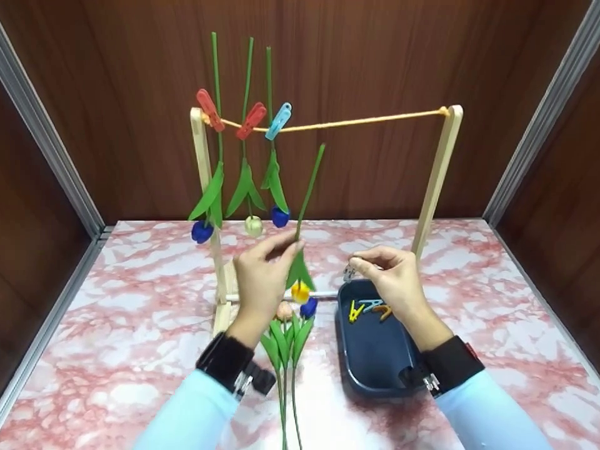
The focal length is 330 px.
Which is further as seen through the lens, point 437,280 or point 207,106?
point 437,280

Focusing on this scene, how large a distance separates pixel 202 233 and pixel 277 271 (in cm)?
16.6

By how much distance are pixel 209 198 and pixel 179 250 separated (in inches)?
16.73

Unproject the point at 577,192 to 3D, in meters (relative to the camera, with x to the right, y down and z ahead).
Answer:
(0.639, -0.075, 0.740)

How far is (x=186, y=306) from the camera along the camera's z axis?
0.75 meters

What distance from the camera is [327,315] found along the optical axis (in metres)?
0.74

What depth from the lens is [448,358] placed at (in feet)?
1.40

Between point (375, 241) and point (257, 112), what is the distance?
22.86 inches

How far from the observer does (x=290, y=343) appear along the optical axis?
2.225 ft

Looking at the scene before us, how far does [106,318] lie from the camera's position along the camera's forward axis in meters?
0.73

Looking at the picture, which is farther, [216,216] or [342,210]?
[342,210]

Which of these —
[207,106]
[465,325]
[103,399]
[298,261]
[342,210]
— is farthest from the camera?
[342,210]

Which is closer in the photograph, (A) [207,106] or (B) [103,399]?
(A) [207,106]

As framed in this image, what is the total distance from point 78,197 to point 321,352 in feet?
2.42

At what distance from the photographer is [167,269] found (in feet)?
2.73

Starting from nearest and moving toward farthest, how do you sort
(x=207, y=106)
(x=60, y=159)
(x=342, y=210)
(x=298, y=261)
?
(x=207, y=106) < (x=298, y=261) < (x=60, y=159) < (x=342, y=210)

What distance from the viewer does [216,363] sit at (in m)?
0.39

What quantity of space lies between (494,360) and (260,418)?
486mm

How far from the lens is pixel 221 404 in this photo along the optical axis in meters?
0.39

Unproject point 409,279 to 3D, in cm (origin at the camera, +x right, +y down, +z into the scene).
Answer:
(16.2, 8.0, 47.9)

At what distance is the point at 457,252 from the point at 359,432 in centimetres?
54.6

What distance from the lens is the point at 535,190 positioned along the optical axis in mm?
870

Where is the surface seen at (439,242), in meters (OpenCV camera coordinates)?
(0.398, 0.050, 0.922)
